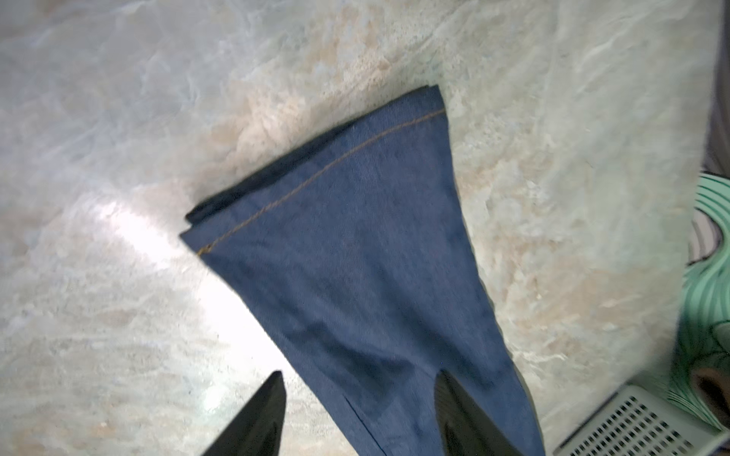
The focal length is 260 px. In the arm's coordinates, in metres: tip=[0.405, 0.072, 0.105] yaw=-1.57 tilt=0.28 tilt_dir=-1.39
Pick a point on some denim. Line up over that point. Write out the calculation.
Denim: pixel (335, 239)
Going straight down, the gripper lands at: (324, 255)
Gap right in the image ≈ 0.009 m
Gap up in the image ≈ 0.010 m
Image right, in the arm's axes = (cos(yaw), sin(yaw)) = (cos(-1.57), sin(-1.57)) = (0.001, -1.000)
Image up, in the arm's axes = (-sin(yaw), cos(yaw)) = (1.000, 0.001)
Move = gap right × image right + gap up × image up = 0.009 × (0.001, -1.000) + 0.010 × (1.000, 0.001) = (0.010, -0.009) m
Goal = tip + move = (0.405, 0.072) + (0.010, -0.009) = (0.415, 0.063) m
Length of the move = √(0.010² + (-0.009)²) = 0.013 m
Lined up before the move (within 0.02 m)? 0.013 < 0.02, so yes
